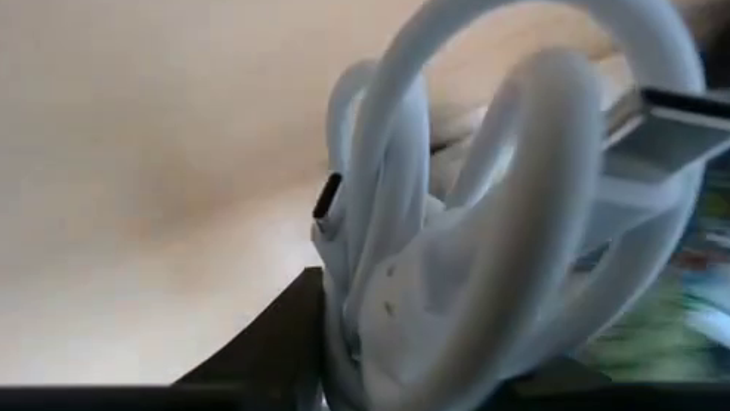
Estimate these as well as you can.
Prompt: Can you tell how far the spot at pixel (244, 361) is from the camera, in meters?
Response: about 0.062 m

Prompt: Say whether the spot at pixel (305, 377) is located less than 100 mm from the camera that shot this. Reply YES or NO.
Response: YES

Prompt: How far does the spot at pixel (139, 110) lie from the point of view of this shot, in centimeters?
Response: about 11.6 cm

